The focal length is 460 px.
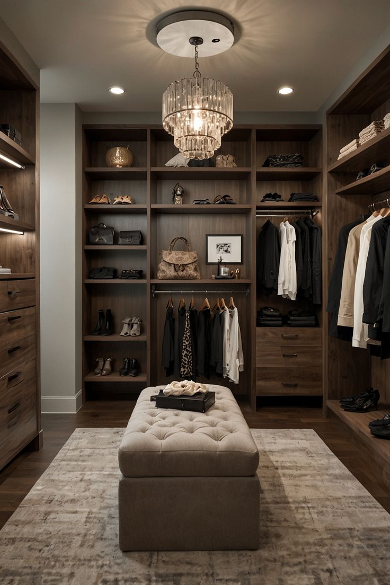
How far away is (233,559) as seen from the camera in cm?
200

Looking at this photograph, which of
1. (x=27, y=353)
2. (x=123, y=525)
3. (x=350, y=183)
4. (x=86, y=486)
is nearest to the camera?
(x=123, y=525)

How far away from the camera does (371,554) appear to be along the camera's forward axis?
2029mm

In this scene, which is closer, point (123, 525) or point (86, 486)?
point (123, 525)

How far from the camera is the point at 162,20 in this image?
2.88 m

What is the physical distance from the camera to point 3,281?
2789 millimetres

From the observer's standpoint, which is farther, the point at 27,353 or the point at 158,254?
the point at 158,254

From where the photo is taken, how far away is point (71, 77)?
3730 mm

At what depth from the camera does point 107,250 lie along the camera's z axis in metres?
4.84

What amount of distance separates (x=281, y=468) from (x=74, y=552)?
1.45 m

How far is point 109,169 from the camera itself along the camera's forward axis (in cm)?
443

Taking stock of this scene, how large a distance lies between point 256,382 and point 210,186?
2.09m

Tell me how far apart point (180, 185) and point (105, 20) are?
2.02 metres

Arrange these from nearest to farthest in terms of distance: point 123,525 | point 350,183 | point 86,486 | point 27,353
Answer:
point 123,525, point 86,486, point 27,353, point 350,183

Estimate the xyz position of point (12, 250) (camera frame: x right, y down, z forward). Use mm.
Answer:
(-1342, -311, 3357)

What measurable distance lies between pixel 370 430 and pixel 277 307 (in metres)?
1.83

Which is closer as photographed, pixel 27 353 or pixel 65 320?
pixel 27 353

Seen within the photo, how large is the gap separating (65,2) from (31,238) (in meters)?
1.52

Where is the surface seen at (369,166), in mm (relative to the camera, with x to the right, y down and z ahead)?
(1508, -1087, 3932)

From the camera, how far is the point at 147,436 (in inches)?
85.2

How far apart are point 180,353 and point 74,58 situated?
8.91ft

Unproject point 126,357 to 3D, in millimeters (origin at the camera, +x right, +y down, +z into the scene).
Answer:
(-725, 691, 4809)

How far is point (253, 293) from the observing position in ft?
14.5
